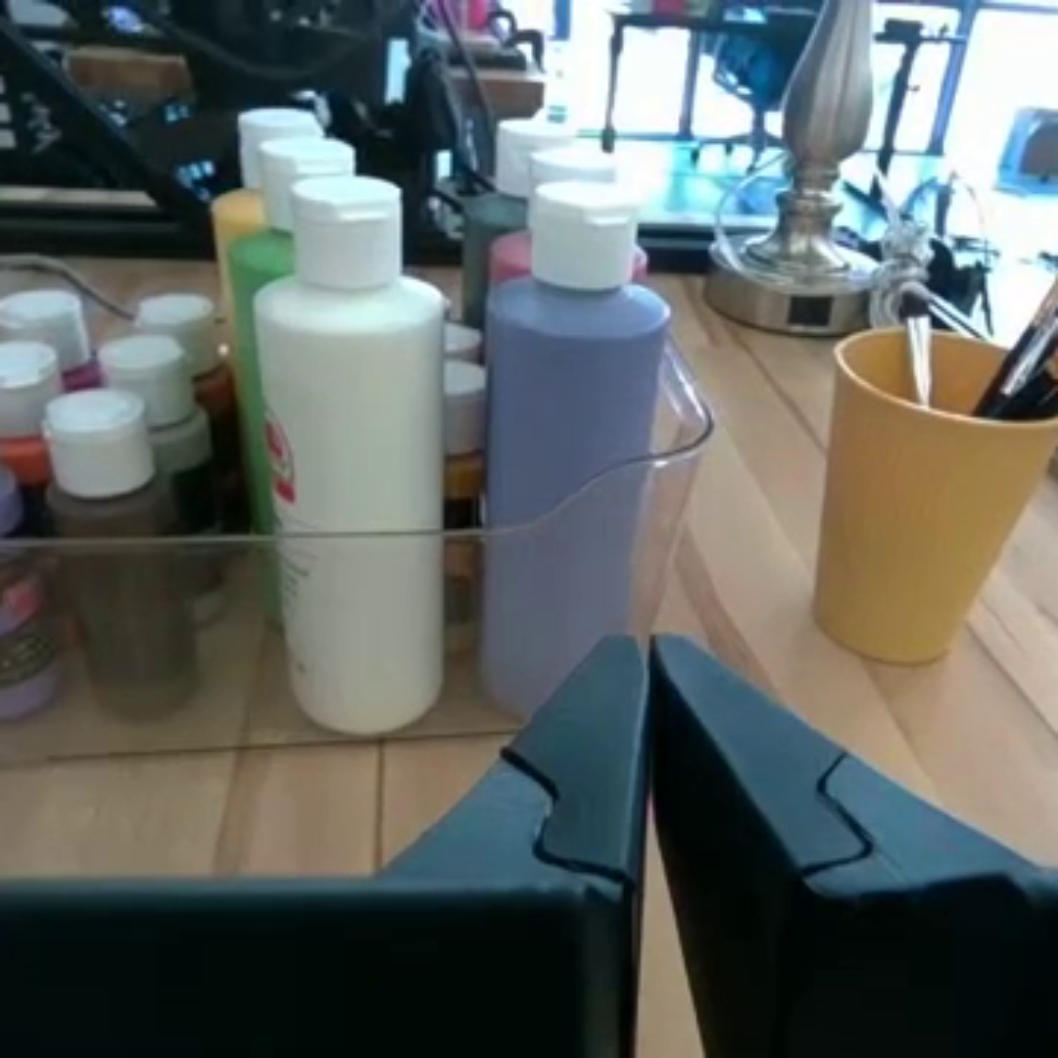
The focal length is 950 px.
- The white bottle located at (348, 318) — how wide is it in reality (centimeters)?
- Roughly 4.4 cm.
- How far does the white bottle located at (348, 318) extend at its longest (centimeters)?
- Roughly 16.2 cm.
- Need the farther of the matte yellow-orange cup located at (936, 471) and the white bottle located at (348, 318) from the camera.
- The matte yellow-orange cup.
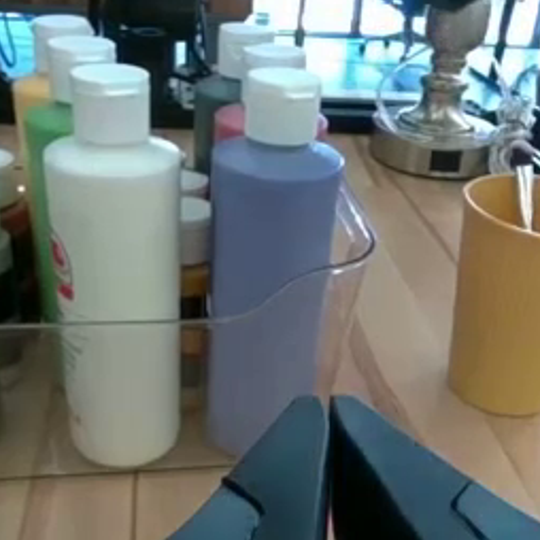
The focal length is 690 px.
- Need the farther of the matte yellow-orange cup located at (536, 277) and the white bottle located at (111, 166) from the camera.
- The matte yellow-orange cup.
